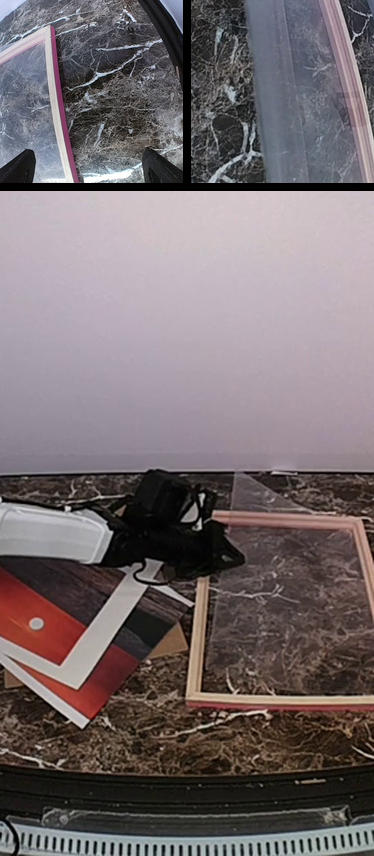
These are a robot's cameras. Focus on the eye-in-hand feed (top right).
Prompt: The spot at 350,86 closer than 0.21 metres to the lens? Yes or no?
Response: no

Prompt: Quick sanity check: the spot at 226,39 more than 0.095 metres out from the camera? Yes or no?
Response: yes

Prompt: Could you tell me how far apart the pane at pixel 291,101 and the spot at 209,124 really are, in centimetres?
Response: 8.9 centimetres

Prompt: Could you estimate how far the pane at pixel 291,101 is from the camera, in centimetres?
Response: 24.1 centimetres

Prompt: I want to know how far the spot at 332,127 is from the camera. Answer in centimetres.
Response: 29.1 centimetres

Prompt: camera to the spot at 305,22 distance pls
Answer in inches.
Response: 11.1 inches

